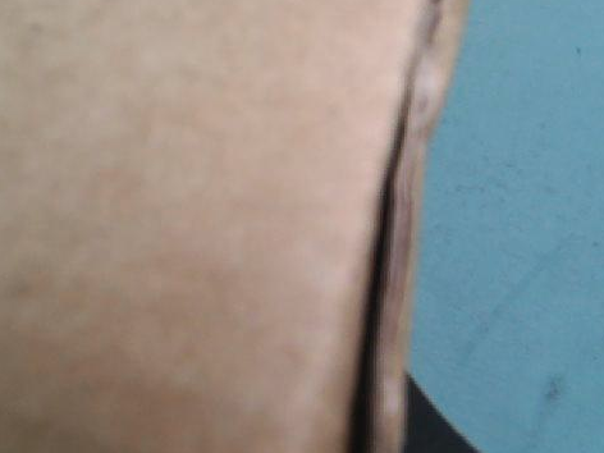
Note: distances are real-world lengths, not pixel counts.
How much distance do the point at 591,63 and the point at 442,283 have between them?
0.116 m

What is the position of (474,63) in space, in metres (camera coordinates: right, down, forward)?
(0.071, -0.068, 0.258)

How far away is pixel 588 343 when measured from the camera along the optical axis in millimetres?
225

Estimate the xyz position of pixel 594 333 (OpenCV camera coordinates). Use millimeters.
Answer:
(104, 38, 226)

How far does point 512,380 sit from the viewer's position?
0.724 ft

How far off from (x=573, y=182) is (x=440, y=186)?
2.05 inches

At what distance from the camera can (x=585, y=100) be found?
25.3 cm

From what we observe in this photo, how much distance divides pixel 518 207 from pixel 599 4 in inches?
4.08

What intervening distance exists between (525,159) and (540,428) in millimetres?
99

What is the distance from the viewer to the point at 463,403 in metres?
0.218

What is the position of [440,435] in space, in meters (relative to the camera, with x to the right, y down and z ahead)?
(0.018, 0.026, 0.081)

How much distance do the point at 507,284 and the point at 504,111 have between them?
0.233 feet

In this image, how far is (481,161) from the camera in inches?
9.62

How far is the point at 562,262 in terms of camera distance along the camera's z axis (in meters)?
0.233

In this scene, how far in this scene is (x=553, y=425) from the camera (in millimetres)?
217

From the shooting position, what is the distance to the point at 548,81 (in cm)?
25.5

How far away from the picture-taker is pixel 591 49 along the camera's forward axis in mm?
260

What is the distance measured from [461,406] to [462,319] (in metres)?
0.030
